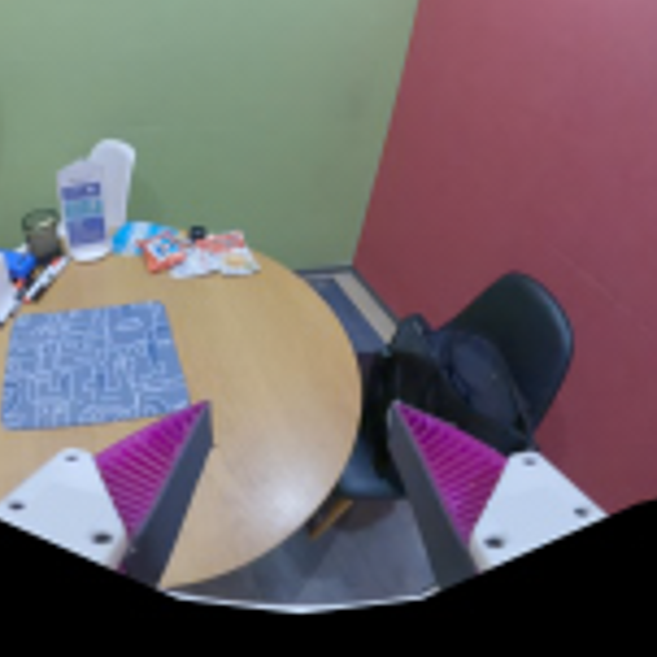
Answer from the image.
Report the depth value at the black chair. (Unit: centimetres) No need to be exact. Format: JSON
Answer: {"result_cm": 84}
camera to point (x=228, y=358) distance pls
(Unit: centimetres) No need to be exact. Format: JSON
Answer: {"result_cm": 60}
Can you estimate how far the round wooden table @ (x=250, y=372) is from point (x=345, y=476), in centimetres? No need to be exact. Format: JSON
Answer: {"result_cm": 36}
Is point (x=145, y=267) located more distant from the camera compared to the blue-grey patterned mat? Format: JSON
Answer: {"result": true}
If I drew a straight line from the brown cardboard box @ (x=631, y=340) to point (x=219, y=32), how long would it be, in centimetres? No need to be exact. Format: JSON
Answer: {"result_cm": null}
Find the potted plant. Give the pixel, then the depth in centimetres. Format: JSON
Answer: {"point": null, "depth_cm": null}
Is point (x=232, y=528) more remote from the camera than point (x=345, y=528)? Format: JSON
Answer: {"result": false}
